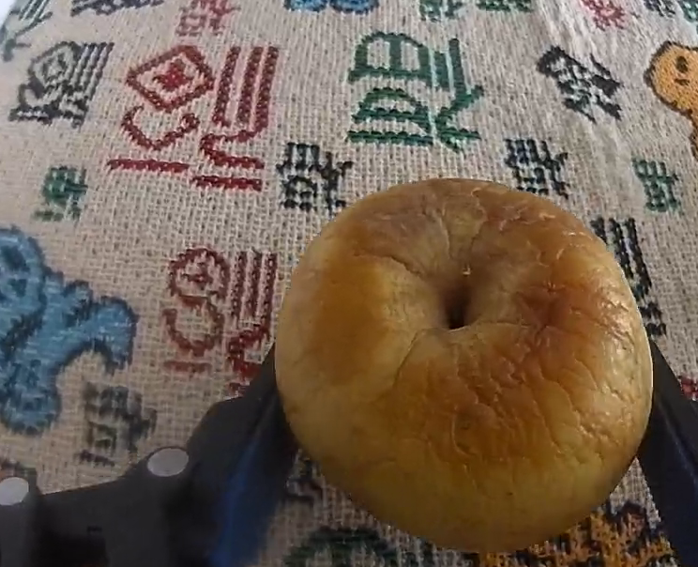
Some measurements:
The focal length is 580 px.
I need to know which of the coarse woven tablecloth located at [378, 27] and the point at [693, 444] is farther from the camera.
coarse woven tablecloth located at [378, 27]
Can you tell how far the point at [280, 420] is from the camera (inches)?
3.8
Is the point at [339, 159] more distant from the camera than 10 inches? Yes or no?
No
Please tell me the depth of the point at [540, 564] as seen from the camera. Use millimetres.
116
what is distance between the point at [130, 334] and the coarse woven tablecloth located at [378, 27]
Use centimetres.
13.5
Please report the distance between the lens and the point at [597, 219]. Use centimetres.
15.9
